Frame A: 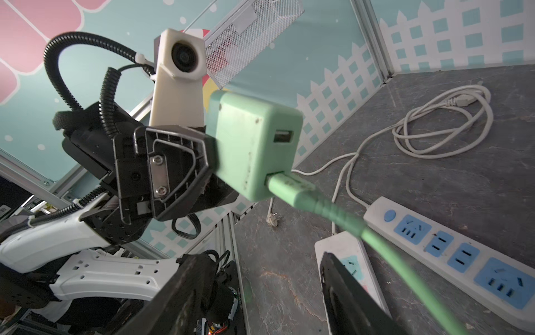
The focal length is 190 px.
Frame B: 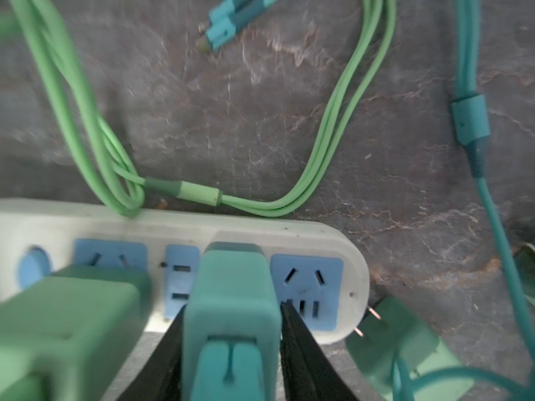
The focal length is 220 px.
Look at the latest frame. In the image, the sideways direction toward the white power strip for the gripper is left.
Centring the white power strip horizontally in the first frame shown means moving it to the left.
